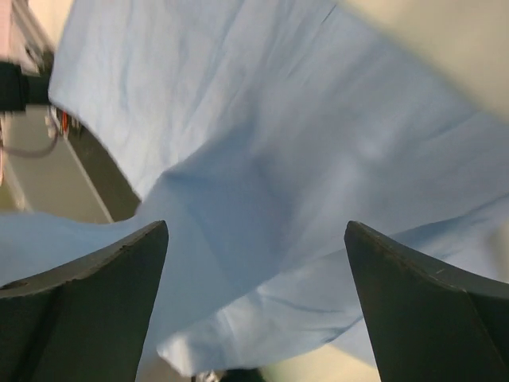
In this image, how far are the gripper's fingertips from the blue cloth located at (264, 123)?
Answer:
About 17.9 centimeters
